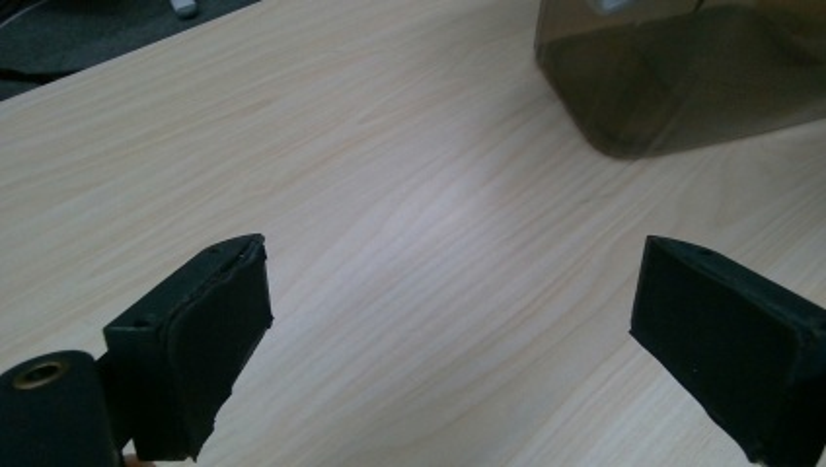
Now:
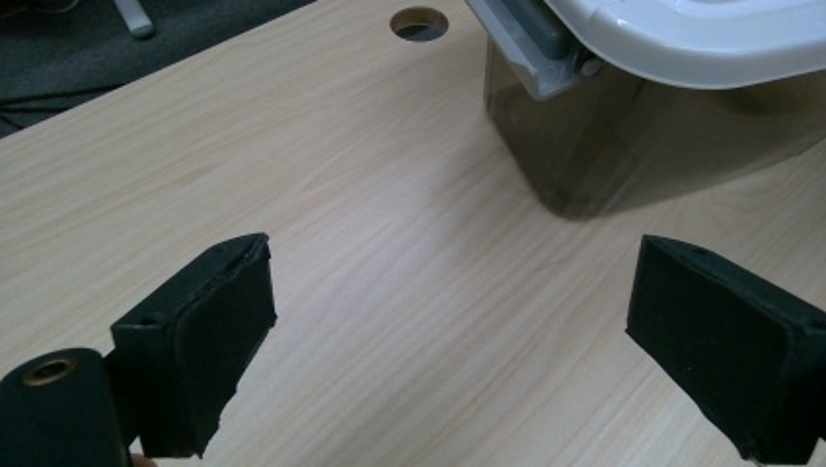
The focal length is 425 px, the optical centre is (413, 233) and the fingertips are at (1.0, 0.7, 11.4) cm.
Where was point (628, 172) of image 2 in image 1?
[670, 114]
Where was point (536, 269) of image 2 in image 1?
[583, 201]
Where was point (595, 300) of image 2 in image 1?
[640, 231]
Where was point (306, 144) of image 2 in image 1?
[362, 84]
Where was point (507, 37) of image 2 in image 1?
out of view
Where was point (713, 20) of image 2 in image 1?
out of view
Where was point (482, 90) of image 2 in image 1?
[532, 40]
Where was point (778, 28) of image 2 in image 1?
out of view
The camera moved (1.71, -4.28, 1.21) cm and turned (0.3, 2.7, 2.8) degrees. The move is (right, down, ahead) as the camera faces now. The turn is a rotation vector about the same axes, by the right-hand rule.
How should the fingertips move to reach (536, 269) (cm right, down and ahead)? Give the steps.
In image 1: (583, 201)
Lens distortion: small
With the camera's turn undone = (583, 201) rotated by (-0.3, -2.7, -2.8) degrees = (558, 196)
Parallax in y = 196 - 269 = -73 px
Pixels from centre = 196 - 233 = -37 px
Depth = (focal length × move down - pixels from centre × move ahead) / parallax = (425 × (-4.28) - (-37) × 1.21) / (-73) = (-1819 - (-44.77)) / (-73) = -1774.23 / (-73) = 24.3 cm
Right of the camera = (x - centre x) × depth / focal length = (536 - 413) × 24.3 / 425 = 7.0 cm
Down from the camera = (y - centre y) × depth / focal length = (269 - 233) × 24.3 / 425 = 2.1 cm
From the fingertips = (right, down, depth) - fingertips = (7.0, 2.1, 24.3) - (1.0, 0.7, 11.4) = (6.0, 1.4, 12.9) cm
Would closing now pinch that exact spot? no
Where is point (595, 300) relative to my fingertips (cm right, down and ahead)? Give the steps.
In image 1: (640, 231)
Lens distortion: small
With the camera's turn undone = (640, 231) rotated by (-0.3, -2.7, -2.8) degrees = (615, 223)
Parallax in y = 223 - 300 = -77 px
Pixels from centre = 223 - 233 = -10 px
Depth = (focal length × move down - pixels from centre × move ahead) / parallax = (425 × (-4.28) - (-10) × 1.21) / (-77) = (-1819 - (-12.1)) / (-77) = -1806.9 / (-77) = 23.5 cm
Right of the camera = (x - centre x) × depth / focal length = (595 - 413) × 23.5 / 425 = 10.1 cm
Down from the camera = (y - centre y) × depth / focal length = (300 - 233) × 23.5 / 425 = 3.7 cm
From the fingertips = (right, down, depth) - fingertips = (10.1, 3.7, 23.5) - (1.0, 0.7, 11.4) = (9.1, 3.0, 12.1) cm
Would closing now pinch that exact spot? no
